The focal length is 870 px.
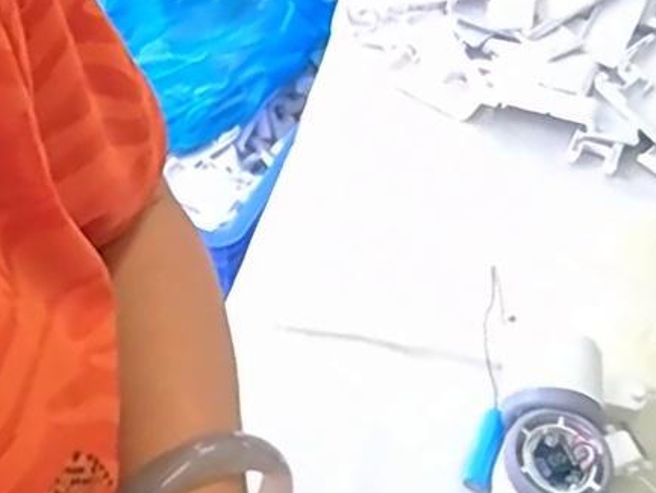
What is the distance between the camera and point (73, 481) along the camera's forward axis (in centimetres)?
22.0

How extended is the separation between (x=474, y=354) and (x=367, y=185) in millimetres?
163

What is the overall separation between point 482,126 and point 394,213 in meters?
0.113

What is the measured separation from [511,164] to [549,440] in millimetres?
241

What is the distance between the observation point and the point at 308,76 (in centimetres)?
99.0

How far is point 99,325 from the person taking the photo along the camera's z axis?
247mm

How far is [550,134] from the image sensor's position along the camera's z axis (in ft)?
2.261

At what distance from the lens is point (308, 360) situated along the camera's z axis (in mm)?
565

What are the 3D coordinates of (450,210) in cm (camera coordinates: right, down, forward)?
(9.1, -2.9, 64.4)

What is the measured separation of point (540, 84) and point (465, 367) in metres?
0.268

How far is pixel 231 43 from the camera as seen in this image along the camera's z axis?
90.6cm

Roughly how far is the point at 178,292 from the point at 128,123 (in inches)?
2.64

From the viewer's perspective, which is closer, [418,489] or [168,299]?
[168,299]

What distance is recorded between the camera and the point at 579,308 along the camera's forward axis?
59.0 cm

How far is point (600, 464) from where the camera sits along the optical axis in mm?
487

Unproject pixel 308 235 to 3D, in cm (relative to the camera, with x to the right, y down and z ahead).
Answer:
(-1.4, -1.0, 64.4)

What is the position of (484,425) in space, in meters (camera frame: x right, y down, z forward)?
(0.095, 0.107, 0.544)

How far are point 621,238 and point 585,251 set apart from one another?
0.032 m

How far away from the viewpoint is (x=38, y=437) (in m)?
0.210
